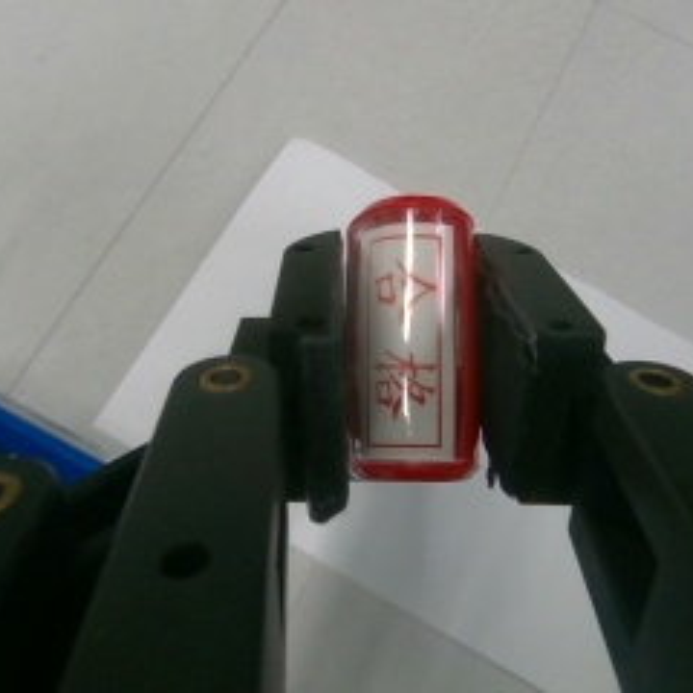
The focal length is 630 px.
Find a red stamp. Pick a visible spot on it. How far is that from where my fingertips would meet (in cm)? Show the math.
Where the fingertips would meet: pixel (391, 319), depth ~ 10.8 cm
Red stamp: pixel (411, 339), depth ~ 10.2 cm
Forward = object depth - fingertip depth = 10.2 - 10.8 = -0.6 cm
Right of the fingertips ~ 0.3 cm
Down from the fingertips ~ 0.3 cm
Straight-line distance = sqrt(forward**2 + right**2 + down**2) = sqrt((-0.6)**2 + 0.3**2 + 0.3**2) = 0.7 cm
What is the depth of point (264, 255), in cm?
17.8
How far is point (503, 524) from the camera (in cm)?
16.3
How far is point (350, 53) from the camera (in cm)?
20.1
